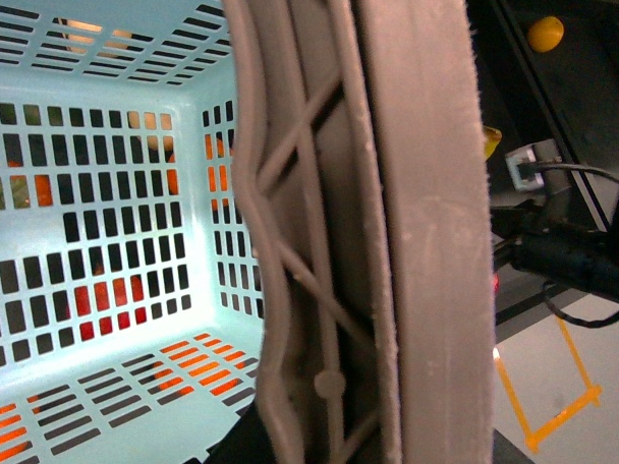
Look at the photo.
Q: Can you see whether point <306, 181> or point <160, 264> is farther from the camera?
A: Point <160, 264>
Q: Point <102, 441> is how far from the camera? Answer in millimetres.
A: 243 mm
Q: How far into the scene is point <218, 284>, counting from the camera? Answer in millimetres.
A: 365 mm
